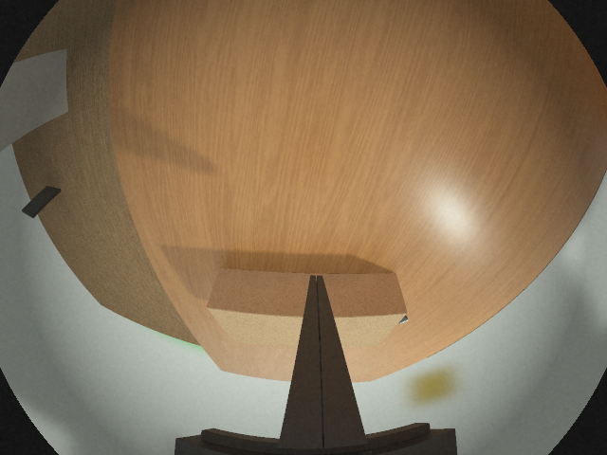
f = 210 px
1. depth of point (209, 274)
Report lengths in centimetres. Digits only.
24.1
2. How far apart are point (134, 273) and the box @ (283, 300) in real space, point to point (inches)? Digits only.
109.6
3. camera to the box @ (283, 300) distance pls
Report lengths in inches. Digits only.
7.9
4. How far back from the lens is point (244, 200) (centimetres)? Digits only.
16.9
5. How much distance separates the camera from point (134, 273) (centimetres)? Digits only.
195.6
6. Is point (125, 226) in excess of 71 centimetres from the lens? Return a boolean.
True
